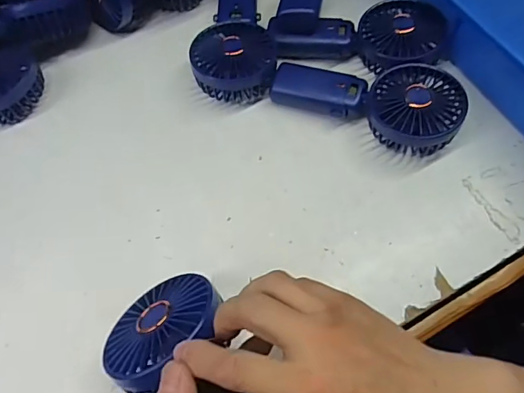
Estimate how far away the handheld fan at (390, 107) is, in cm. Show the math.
Opposite edges: (280, 64), (458, 131)
Real size ≈ 18.4 cm
Apparent size = √((458 − 280)² + (131 − 64)²) = 190 px
Focal length ≈ 460 px
Distance from the camera = focal length × real size / apparent size = 460 × 18.4 / 190 = 44.5 cm
